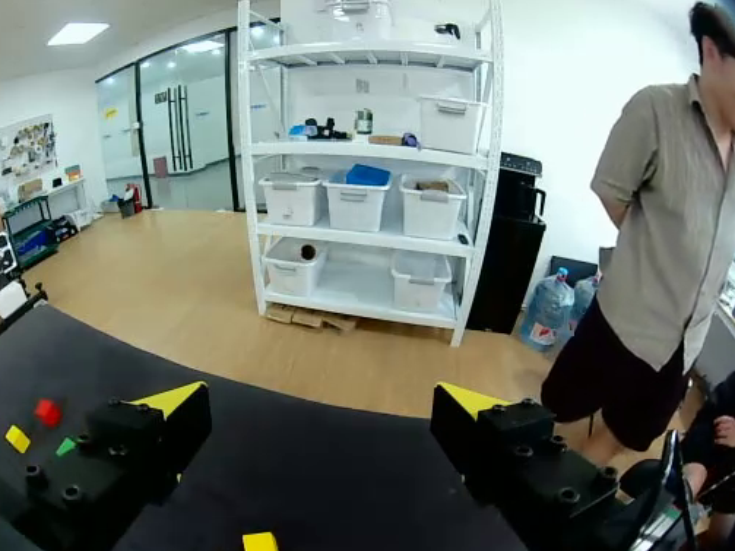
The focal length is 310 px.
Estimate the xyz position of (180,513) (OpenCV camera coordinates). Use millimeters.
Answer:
(-201, 273, 221)

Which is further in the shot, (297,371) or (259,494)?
(297,371)

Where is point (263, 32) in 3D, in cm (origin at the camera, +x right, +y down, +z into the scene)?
(-106.4, -275.4, 253.3)

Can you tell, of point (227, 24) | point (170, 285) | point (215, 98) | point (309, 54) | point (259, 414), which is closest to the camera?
point (259, 414)

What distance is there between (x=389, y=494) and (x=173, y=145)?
13.629 feet

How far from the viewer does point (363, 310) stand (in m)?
1.615

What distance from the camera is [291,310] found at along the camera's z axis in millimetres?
1740

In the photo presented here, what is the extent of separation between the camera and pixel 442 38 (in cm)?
101.9

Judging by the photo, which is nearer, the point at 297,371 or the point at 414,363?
the point at 297,371

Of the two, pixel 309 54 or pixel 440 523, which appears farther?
pixel 309 54

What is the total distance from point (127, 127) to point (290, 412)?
4.587 meters

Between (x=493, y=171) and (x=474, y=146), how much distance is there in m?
0.132

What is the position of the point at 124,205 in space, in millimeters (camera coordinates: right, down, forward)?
(-3255, -985, 3168)

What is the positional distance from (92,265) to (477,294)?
3256 millimetres

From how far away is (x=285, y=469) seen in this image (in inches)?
12.08

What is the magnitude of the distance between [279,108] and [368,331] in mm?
1424

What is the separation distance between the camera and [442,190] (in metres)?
1.395

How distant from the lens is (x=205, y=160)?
317.0cm

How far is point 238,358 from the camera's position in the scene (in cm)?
142.1

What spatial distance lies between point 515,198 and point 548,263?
0.639 metres

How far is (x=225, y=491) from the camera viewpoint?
10.40 inches

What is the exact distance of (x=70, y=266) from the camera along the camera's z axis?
204.2 cm

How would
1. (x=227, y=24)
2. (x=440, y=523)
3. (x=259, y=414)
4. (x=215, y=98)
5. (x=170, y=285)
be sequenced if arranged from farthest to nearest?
(x=215, y=98) → (x=227, y=24) → (x=170, y=285) → (x=259, y=414) → (x=440, y=523)
